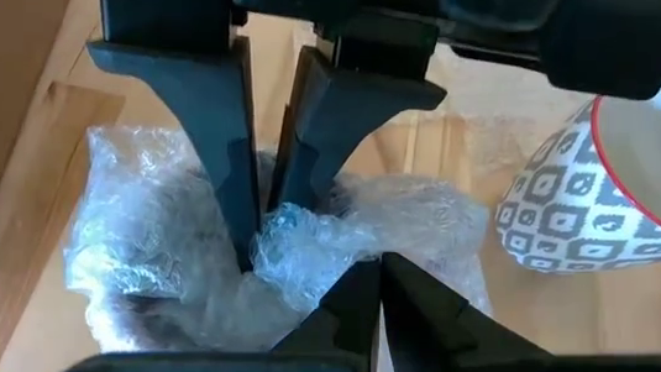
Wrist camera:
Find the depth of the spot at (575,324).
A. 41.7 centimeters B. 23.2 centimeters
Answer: B
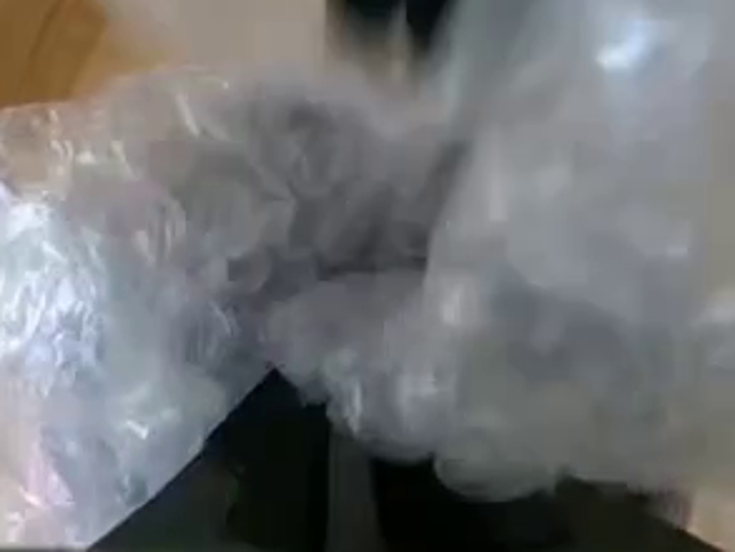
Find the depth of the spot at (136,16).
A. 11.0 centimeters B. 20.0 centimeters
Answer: B
